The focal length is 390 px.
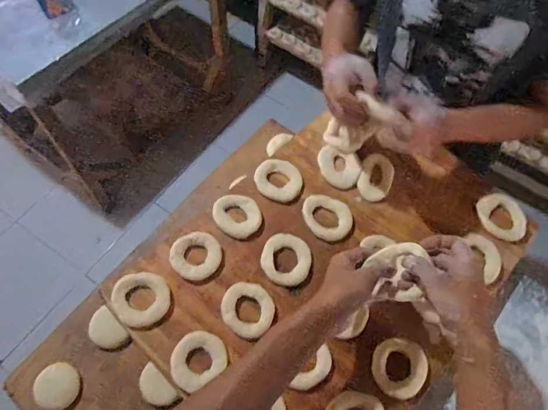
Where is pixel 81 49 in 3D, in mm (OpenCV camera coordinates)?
(-554, -448, 1115)

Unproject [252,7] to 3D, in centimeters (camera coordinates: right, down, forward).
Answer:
(-9.9, -92.0, 180.2)

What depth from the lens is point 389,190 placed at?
673 millimetres

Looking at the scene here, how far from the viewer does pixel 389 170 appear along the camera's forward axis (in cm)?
68.2

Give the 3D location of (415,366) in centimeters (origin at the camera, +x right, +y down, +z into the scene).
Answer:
(19.6, 22.3, 53.7)

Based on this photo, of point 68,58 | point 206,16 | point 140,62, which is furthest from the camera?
point 206,16

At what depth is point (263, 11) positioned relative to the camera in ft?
5.676

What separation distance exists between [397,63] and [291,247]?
0.377 metres

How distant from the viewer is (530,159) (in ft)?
4.891

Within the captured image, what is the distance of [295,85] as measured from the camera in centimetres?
181.6

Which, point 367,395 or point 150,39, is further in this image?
point 150,39

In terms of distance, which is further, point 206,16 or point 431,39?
point 206,16

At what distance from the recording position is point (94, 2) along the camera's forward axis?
1211 mm

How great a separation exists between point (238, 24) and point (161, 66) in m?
0.582

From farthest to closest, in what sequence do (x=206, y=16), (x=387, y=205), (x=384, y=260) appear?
(x=206, y=16) → (x=387, y=205) → (x=384, y=260)

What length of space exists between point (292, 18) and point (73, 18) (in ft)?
3.093

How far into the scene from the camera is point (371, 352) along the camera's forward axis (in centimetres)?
54.4

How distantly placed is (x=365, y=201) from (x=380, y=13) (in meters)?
0.327

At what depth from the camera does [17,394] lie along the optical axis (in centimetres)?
54.2

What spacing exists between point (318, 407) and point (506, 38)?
58.2 cm

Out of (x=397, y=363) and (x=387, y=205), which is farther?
(x=387, y=205)

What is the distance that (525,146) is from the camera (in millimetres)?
1473

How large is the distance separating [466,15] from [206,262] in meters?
0.544
